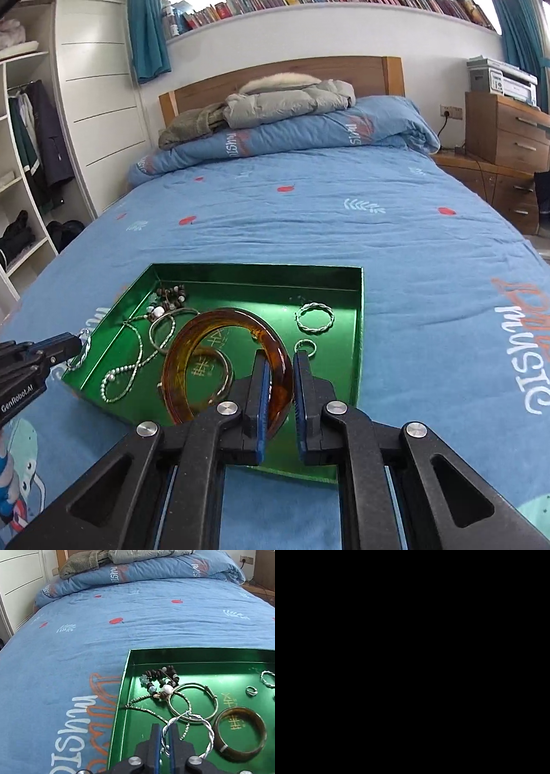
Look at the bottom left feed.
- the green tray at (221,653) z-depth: 26 cm.
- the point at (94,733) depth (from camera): 20 cm.
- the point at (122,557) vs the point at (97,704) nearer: The point at (97,704).
